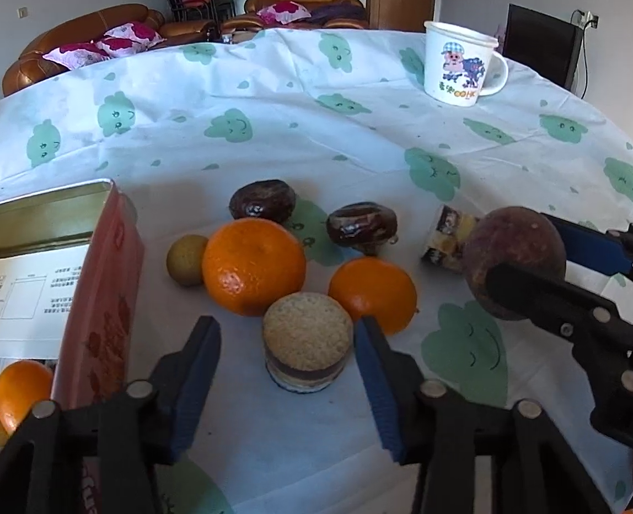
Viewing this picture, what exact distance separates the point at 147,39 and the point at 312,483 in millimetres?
3240

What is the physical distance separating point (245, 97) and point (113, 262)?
260 millimetres

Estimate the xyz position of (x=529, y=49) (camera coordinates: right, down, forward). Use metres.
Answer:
(1.236, -1.125, 1.344)

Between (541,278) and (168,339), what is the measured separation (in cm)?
15.9

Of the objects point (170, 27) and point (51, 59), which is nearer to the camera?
point (51, 59)

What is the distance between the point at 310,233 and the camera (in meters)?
0.200

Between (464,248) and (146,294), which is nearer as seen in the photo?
(464,248)

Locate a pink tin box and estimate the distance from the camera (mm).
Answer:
(100, 303), 118 mm

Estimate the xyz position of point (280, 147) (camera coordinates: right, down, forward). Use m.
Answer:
(-0.029, -0.091, 0.268)

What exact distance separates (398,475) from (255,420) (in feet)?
0.204

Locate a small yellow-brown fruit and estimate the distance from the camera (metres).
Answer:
(186, 258), 0.157 metres

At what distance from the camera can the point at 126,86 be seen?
0.978 ft

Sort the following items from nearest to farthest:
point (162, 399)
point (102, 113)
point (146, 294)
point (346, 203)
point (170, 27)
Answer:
point (162, 399), point (146, 294), point (346, 203), point (102, 113), point (170, 27)

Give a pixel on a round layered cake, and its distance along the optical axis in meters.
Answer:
[306,341], 0.119 meters

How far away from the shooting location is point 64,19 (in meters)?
1.740

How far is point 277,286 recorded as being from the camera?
5.56 inches

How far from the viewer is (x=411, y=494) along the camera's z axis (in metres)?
0.104

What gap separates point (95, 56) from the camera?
1.641m

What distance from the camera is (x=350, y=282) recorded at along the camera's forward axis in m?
0.140

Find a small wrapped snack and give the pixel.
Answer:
(445, 238)

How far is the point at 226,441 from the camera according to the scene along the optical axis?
4.57 inches
